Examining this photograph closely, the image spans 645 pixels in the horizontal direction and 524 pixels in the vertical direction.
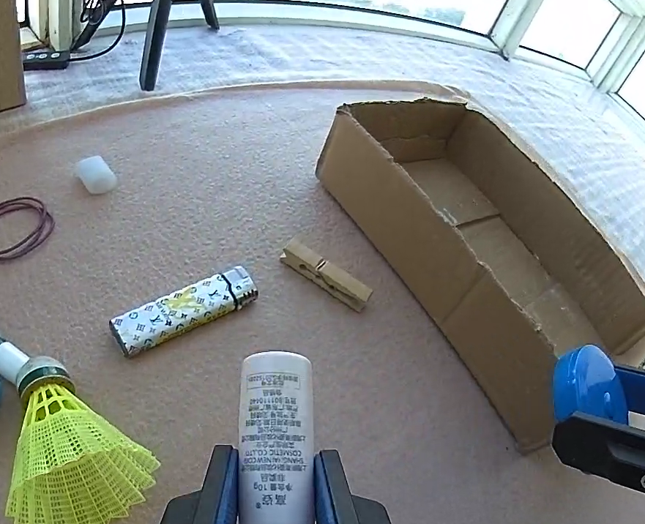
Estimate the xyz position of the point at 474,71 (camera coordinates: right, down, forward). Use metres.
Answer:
(0.271, -0.346, 0.724)

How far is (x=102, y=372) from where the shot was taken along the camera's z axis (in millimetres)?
198

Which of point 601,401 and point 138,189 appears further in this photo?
point 138,189

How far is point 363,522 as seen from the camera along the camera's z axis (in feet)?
0.273

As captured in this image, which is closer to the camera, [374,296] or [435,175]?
[374,296]

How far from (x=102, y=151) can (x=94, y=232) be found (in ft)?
0.277

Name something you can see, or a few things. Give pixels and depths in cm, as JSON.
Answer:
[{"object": "wooden clothespin", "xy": [326, 284], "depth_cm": 27.2}, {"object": "small white bottle", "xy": [275, 421], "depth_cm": 11.0}, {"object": "yellow shuttlecock", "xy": [69, 458], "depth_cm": 12.6}, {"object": "patterned lighter", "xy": [184, 312], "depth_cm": 22.4}, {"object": "white cap", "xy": [96, 174], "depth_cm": 27.0}]

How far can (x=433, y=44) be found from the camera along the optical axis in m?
0.754

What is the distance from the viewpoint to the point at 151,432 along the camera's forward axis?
18.7 centimetres

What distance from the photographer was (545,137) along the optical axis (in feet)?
2.074

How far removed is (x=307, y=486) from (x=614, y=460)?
0.309 ft

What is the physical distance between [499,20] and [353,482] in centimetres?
103.0

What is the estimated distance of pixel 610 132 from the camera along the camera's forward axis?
0.908 metres

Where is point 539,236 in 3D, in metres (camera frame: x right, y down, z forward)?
(0.194, -0.029, 0.373)

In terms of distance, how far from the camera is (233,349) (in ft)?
0.754

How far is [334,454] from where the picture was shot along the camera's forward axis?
0.111 metres

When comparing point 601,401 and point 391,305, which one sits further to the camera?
point 391,305

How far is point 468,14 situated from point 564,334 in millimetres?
789
